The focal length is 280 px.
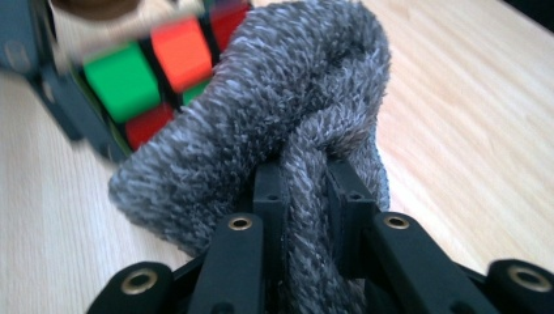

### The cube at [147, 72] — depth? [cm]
About 10.4 centimetres

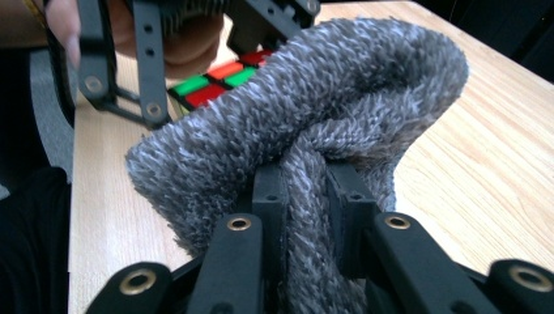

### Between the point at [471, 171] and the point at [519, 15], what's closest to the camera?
The point at [471, 171]

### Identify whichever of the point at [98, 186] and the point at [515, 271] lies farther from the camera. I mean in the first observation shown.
The point at [98, 186]

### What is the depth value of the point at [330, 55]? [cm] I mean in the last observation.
About 8.2 centimetres

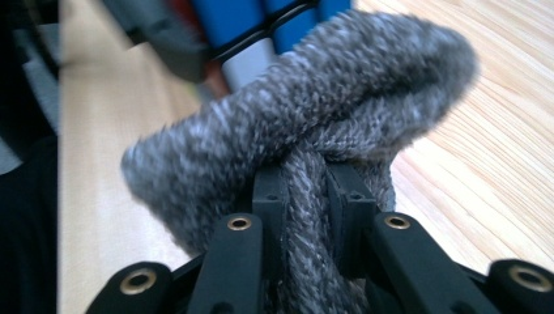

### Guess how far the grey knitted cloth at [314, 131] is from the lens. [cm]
About 9.2 centimetres

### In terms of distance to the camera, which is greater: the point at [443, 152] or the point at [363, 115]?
The point at [443, 152]

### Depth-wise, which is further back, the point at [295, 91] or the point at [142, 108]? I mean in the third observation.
The point at [142, 108]

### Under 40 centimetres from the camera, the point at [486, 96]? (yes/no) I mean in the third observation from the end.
Yes

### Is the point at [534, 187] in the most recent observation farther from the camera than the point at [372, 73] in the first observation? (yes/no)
Yes

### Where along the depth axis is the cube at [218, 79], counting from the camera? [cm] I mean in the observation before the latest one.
About 12.7 centimetres

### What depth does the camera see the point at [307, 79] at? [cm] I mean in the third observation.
About 8.5 centimetres

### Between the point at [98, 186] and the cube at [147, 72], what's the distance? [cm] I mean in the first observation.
About 11.1 centimetres

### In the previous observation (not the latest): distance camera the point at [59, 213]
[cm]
About 26.9 centimetres

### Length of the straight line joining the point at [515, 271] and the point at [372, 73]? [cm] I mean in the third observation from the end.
About 6.4 centimetres

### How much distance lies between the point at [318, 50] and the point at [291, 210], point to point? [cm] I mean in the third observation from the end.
About 4.9 centimetres

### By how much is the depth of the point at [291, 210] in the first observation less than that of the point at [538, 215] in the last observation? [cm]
9.3 centimetres

